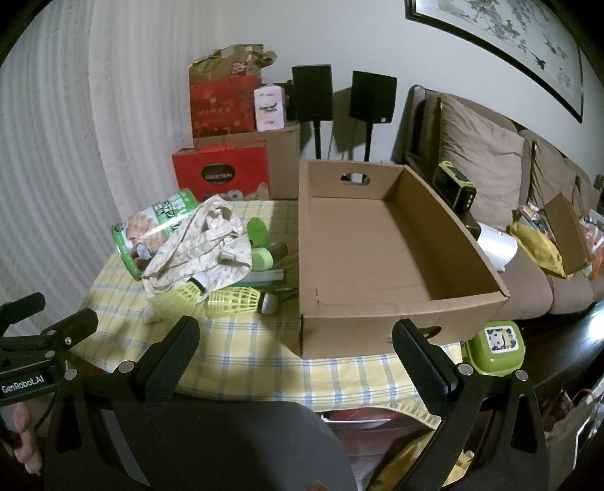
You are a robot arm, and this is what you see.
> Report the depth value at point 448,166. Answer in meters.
Roughly 0.534 meters.
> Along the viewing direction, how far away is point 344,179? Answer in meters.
About 0.472 meters.
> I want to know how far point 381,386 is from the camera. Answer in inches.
Roughly 8.0 inches from the viewpoint.
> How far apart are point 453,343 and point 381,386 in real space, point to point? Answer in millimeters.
They're about 119 millimeters apart.
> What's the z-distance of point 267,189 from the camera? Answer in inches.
Approximately 29.1 inches.
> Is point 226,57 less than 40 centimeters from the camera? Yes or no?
No
